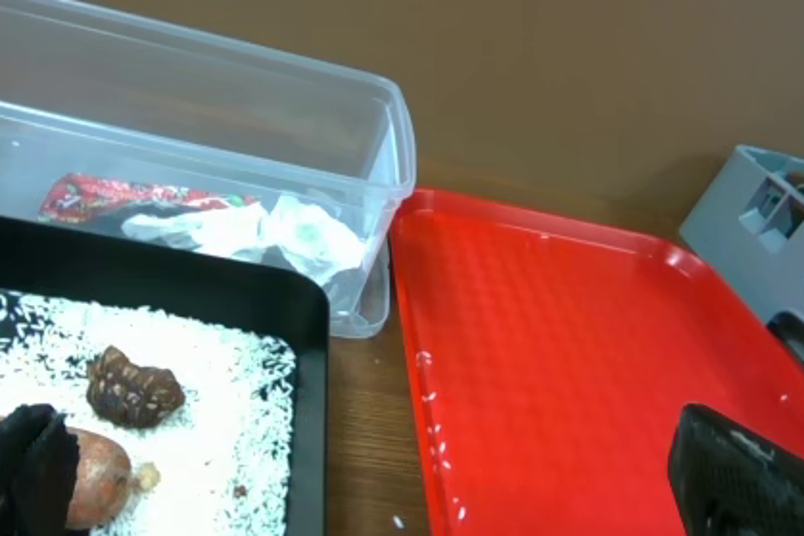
* **fingertip plane to the red tray near (578, 329):** 0.287 metres.
* **the red tray near (578, 329) left or right of hand:** Right.
